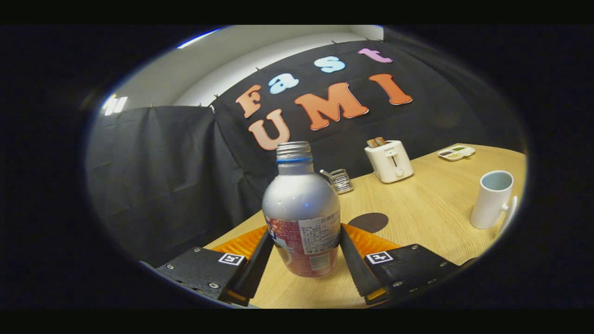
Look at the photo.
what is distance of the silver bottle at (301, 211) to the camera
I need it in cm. Approximately 9.5 cm.
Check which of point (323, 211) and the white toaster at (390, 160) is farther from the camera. The white toaster at (390, 160).
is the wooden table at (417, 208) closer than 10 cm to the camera No.
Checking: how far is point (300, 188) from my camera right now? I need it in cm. Approximately 10.1 cm.
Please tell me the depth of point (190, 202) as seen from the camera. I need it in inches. Approximately 26.5 in.
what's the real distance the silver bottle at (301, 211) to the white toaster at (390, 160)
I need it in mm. Approximately 372 mm.
